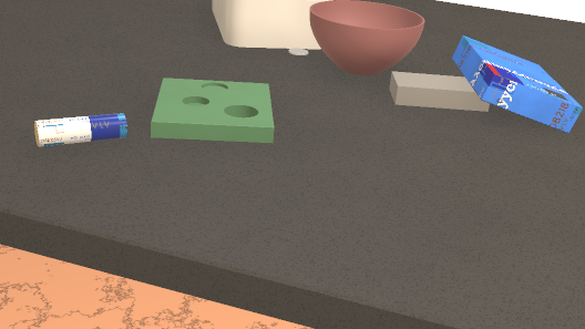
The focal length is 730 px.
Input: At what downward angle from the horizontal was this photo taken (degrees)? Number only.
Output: 25
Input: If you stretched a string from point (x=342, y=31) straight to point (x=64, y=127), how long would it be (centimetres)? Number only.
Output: 32
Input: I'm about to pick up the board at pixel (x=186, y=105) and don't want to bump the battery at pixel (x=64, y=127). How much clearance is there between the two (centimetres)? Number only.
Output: 2
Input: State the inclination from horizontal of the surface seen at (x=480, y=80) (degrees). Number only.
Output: 74
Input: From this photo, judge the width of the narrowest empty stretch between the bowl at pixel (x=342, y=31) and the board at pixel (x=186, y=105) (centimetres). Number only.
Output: 10
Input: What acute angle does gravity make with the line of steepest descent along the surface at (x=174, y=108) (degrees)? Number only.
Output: 90
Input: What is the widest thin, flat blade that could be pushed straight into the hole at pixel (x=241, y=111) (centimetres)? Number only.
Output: 3
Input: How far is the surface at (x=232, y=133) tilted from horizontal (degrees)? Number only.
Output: 90
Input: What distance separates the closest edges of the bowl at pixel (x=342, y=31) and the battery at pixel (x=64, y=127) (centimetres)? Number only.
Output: 27
